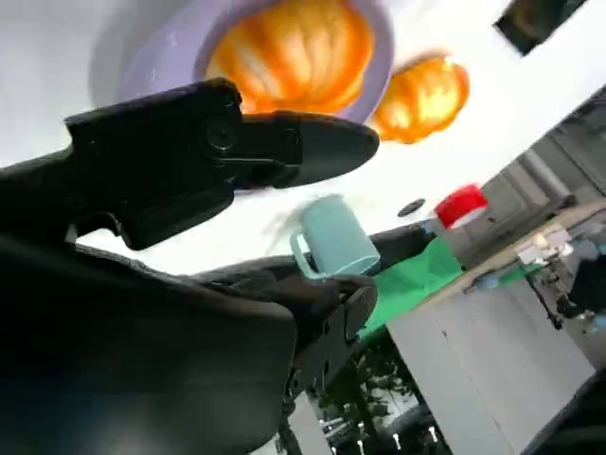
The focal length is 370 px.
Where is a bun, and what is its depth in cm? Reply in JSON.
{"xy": [294, 46], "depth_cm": 20.2}
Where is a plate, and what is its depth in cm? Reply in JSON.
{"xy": [161, 57], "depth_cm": 19.9}
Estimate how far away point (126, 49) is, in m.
0.20
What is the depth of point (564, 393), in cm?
224.1
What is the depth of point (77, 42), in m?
0.19
